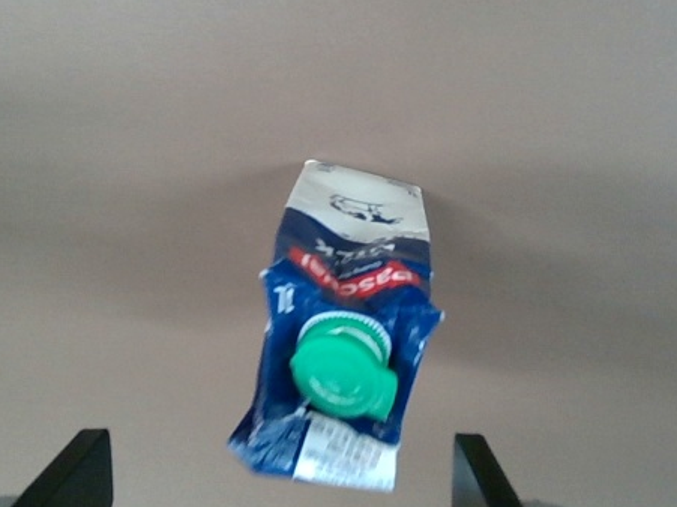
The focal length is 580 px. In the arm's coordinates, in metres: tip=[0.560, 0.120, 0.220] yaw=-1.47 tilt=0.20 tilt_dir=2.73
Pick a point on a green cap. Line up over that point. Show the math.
Green cap: at (341, 360)
Where the gripper would land: (302, 388)
Offset right in the image ≈ 0.013 m
Offset up in the image ≈ 0.012 m
Image right, in the arm's axes = (cos(yaw), sin(yaw)) = (cos(-1.47), sin(-1.47)) = (0.101, -0.995)
Image up, in the arm's axes = (-sin(yaw), cos(yaw)) = (0.995, 0.101)
Move = offset right × image right + offset up × image up = 0.013 × (0.101, -0.995) + 0.012 × (0.995, 0.101) = (0.013, -0.012) m
New position = tip + move = (0.560, 0.120) + (0.013, -0.012) = (0.573, 0.108) m
Length of the move = √(0.013² + (-0.012)²) = 0.018 m
Already lined up (within 0.02 m)? 0.018 < 0.02, so yes
